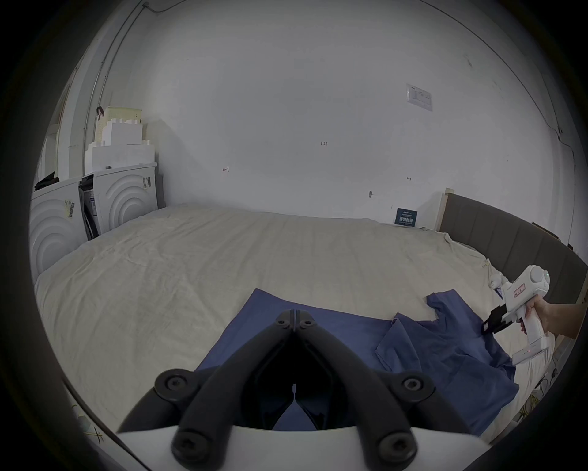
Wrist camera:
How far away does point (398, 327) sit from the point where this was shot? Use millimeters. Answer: 276
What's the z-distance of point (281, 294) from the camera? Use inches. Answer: 15.0
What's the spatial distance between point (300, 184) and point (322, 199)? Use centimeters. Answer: 17.1
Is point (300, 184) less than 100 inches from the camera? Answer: yes
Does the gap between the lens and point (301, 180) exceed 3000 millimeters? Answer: no
